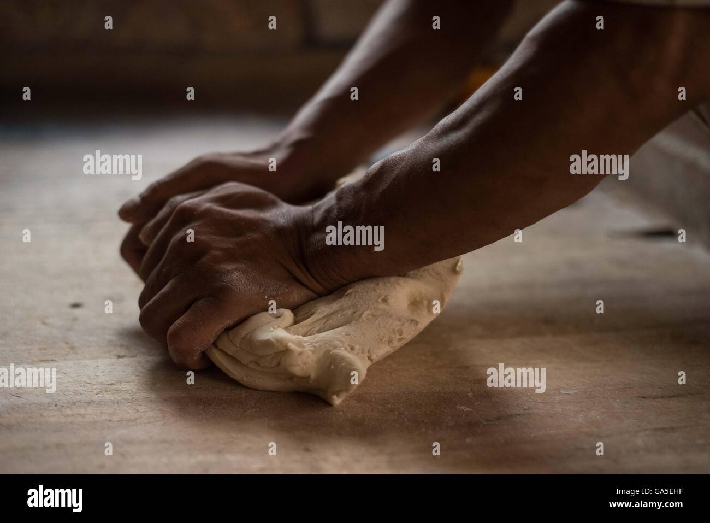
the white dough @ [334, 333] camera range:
29.3 inches
